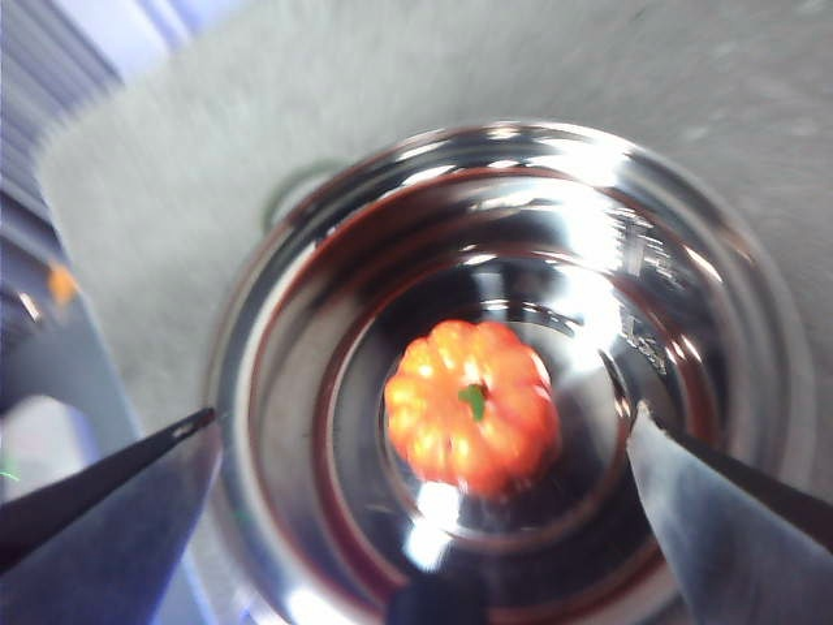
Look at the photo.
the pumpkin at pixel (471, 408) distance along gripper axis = 0.10 meters.
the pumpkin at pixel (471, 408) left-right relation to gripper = Right.
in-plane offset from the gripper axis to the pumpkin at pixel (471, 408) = 0.02 meters to the right and 0.06 meters down.
